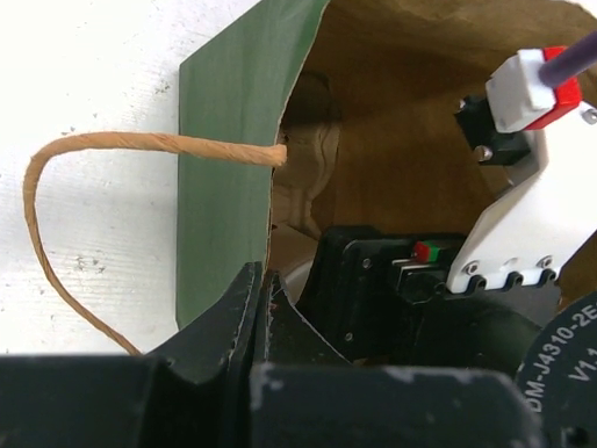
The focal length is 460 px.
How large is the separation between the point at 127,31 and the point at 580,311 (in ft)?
1.12

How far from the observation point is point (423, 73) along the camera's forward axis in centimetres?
27.2

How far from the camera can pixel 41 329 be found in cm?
34.5

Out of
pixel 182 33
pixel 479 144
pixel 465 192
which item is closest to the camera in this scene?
pixel 479 144

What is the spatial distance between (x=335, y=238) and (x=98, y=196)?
253 millimetres

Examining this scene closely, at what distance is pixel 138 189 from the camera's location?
361 mm

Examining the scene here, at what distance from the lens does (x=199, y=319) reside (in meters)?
0.10

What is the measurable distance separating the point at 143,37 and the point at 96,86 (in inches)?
2.06

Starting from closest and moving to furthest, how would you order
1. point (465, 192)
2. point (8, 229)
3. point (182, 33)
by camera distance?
point (465, 192) → point (8, 229) → point (182, 33)

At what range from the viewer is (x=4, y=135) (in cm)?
31.4

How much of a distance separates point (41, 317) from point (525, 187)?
13.60 inches

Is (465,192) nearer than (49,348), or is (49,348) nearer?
(465,192)

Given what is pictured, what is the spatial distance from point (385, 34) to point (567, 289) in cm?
15.2

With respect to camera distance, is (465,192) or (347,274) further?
(465,192)

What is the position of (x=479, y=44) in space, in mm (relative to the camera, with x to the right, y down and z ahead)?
(86, -86, 220)

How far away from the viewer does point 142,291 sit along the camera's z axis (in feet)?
1.23

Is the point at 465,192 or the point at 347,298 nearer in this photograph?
the point at 347,298

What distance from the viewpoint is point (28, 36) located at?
0.31 meters

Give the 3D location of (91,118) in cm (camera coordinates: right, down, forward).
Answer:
(-15.7, -8.0, 33.8)

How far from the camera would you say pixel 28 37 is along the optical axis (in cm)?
31.2

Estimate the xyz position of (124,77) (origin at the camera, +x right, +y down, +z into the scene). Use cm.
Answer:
(-13.4, -11.3, 34.4)

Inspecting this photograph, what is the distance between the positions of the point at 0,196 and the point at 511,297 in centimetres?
33.4

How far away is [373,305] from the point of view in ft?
0.55
